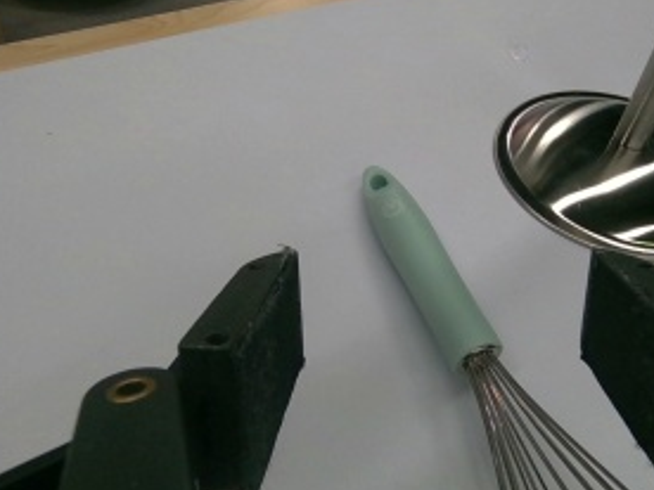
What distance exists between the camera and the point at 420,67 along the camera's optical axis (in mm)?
361

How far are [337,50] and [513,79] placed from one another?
0.416 feet

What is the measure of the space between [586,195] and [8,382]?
284 millimetres

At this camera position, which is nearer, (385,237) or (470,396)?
(470,396)

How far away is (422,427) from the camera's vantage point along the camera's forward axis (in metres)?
0.20

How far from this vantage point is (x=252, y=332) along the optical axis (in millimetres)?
76

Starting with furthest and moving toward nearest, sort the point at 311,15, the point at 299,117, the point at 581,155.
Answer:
the point at 311,15 → the point at 299,117 → the point at 581,155

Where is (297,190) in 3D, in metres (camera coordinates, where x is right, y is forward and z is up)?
(-0.015, 0.284, 0.029)

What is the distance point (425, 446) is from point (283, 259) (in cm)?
12.8

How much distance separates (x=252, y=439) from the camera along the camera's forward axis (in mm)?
75

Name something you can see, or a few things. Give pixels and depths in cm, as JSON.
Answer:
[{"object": "whisk handle", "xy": [427, 273], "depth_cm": 21.6}]

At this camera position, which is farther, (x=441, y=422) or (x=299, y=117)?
(x=299, y=117)

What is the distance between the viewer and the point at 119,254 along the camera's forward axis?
25.9 centimetres

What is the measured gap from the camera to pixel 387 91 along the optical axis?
1.126ft

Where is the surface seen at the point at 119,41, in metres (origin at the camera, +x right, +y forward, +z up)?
(-0.157, 0.421, 0.156)

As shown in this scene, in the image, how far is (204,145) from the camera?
1.016 feet

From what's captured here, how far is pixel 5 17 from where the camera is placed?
5.610 ft

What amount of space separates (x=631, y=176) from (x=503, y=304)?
11.9 cm
